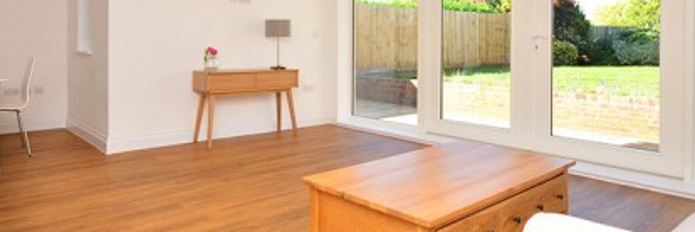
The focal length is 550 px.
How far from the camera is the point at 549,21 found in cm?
453

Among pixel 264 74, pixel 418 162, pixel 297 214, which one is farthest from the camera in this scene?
pixel 264 74

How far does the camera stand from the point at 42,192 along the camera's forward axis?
3.51 meters

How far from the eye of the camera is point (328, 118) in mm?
6663

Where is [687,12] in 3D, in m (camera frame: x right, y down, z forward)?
(2.22, -0.68, 3.74)

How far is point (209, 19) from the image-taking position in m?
5.41

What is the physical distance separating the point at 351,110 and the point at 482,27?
213cm

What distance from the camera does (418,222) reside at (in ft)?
5.71

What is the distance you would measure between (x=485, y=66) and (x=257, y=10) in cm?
243

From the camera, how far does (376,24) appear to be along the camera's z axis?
636 cm

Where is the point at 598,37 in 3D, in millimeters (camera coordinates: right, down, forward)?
(1894, -592, 4292)

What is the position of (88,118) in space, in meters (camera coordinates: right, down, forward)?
(-2.64, 0.03, 5.41)

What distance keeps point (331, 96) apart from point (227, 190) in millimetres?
3126

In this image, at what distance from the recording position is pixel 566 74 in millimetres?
4506

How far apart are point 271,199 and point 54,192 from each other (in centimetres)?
145

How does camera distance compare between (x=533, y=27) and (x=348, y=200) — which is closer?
(x=348, y=200)

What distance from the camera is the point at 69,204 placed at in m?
3.27

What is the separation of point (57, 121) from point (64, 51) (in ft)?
2.66

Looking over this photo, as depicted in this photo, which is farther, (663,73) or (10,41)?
(10,41)

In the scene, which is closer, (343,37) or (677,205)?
(677,205)

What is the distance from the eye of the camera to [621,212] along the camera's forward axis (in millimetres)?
3337

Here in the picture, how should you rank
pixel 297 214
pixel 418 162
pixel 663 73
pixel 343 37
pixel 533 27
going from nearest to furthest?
pixel 418 162 → pixel 297 214 → pixel 663 73 → pixel 533 27 → pixel 343 37

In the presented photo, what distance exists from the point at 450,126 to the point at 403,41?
1.18 meters
